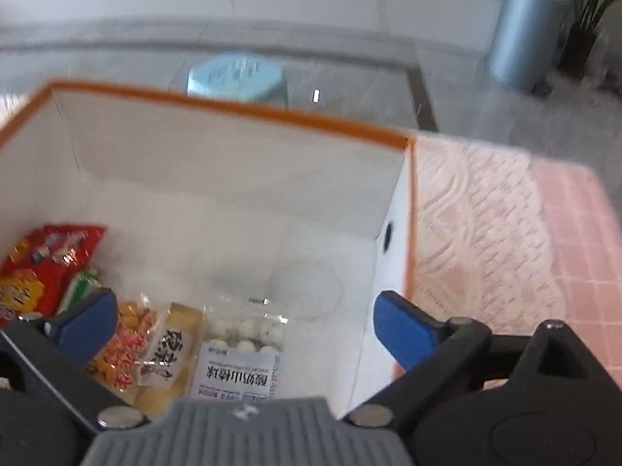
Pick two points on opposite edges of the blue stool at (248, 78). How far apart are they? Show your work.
Actual size: about 23.9 cm
Opposite edges: (189, 71), (286, 83)
Size in pixels = sqrt((286 - 189)^2 + (83 - 71)^2) = 98 px
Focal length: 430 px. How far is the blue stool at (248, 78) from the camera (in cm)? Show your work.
Depth = focal length * actual size / size in pixels = 430 * 23.9 / 98 = 104.9 cm
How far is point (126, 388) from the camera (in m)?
0.247
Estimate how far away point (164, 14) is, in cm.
156.0
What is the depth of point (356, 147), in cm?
27.5
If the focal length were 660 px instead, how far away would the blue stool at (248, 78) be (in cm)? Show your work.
Depth = focal length * actual size / size in pixels = 660 * 23.9 / 98 = 161.0 cm
